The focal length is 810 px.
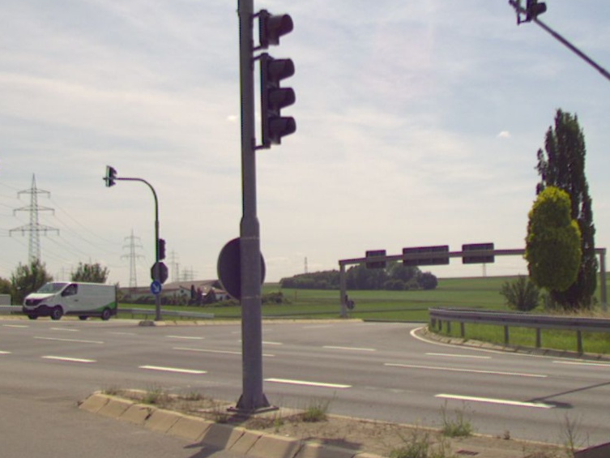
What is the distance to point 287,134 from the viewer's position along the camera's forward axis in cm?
767

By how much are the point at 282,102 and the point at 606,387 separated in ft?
24.2

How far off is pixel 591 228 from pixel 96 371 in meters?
35.4

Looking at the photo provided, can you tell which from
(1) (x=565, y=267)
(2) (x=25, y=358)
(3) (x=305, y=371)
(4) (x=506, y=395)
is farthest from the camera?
(1) (x=565, y=267)

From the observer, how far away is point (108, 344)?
21246mm

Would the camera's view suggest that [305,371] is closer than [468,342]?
Yes

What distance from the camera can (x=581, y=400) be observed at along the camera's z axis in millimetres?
10608

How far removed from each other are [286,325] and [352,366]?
81.2ft

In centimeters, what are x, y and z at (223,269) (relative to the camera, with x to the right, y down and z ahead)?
(-77, 38, 765)

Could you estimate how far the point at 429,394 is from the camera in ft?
35.5

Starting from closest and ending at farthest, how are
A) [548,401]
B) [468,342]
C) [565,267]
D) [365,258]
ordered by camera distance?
[548,401]
[468,342]
[565,267]
[365,258]

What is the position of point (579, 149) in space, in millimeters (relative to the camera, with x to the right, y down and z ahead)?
(14567, -4078, 43954)

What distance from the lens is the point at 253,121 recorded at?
784 centimetres

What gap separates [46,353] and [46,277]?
190 ft

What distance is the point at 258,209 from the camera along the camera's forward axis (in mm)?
7802

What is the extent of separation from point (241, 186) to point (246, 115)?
26.5 inches

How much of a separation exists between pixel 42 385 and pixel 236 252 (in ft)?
16.4

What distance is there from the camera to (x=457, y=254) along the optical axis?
242 feet

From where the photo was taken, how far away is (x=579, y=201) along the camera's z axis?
144 feet

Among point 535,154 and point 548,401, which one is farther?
point 535,154

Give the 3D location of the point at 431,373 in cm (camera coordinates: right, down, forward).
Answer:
(217, 242, 1399)

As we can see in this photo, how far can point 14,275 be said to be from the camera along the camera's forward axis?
236 ft

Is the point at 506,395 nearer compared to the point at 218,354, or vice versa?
the point at 506,395
